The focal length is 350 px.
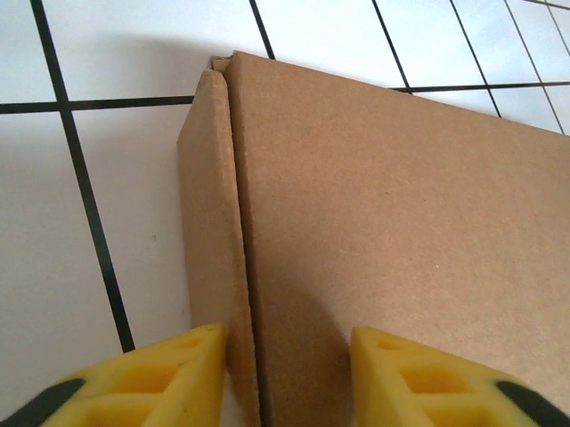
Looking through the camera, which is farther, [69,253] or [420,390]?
[69,253]

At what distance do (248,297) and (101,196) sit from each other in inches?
2.98

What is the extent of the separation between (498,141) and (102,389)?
181 millimetres

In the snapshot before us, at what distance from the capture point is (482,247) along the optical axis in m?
0.137

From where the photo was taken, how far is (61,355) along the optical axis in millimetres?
111

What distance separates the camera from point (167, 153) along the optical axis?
145 mm

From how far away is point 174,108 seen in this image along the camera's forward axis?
151mm

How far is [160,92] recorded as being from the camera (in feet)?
0.492

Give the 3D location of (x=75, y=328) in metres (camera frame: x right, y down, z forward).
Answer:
(-0.068, 0.037, 0.115)

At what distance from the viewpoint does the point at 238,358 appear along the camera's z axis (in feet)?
0.281

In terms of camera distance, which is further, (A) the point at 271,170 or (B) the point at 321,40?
(B) the point at 321,40

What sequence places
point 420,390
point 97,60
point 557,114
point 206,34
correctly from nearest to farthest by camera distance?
point 420,390
point 97,60
point 206,34
point 557,114

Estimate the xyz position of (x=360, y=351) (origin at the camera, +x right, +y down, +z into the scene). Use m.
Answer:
(0.018, 0.032, 0.083)

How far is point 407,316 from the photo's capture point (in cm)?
10.8

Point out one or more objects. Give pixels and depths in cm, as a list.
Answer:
- top panel [384,222]: 11.4 cm

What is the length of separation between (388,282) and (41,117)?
133 mm

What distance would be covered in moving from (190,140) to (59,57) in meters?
0.065

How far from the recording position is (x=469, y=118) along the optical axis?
0.159 m
